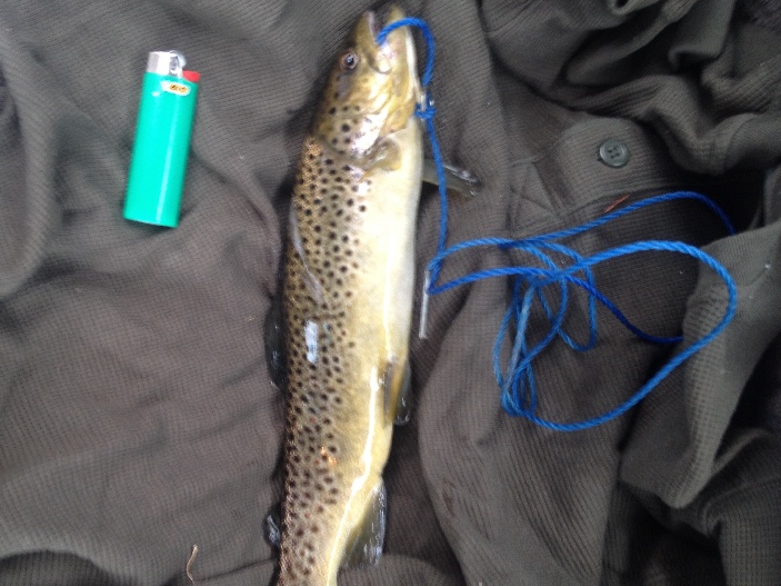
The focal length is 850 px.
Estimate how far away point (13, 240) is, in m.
0.379
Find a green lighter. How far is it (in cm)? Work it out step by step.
Location: (161, 141)
Edge pixels: (150, 221), (174, 50)
Size in the image = √((174 − 150)² + (221 − 50)²) = 173 px
Real size ≈ 7.9 cm
Depth = focal length × real size ÷ size in the image = 850 × 7.9 ÷ 173 = 38.8 cm
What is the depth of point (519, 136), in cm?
43.1
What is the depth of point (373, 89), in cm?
40.1
